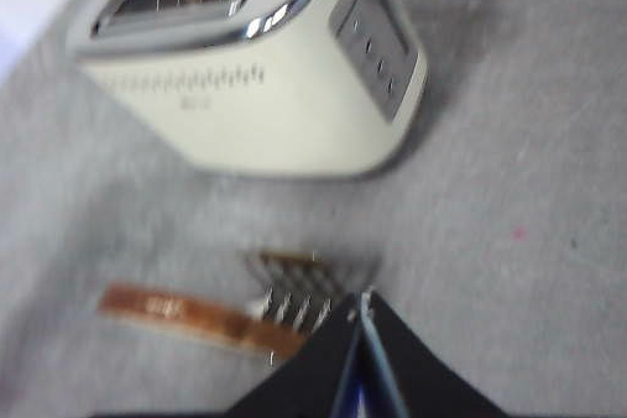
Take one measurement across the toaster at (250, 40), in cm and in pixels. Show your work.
Real size: about 27.3 cm
Edge pixels: (68, 40), (418, 40)
Size in pixels = 418 - 68 = 350 px
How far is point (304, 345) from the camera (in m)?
0.099
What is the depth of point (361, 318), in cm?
11.3
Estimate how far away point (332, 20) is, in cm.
36.0
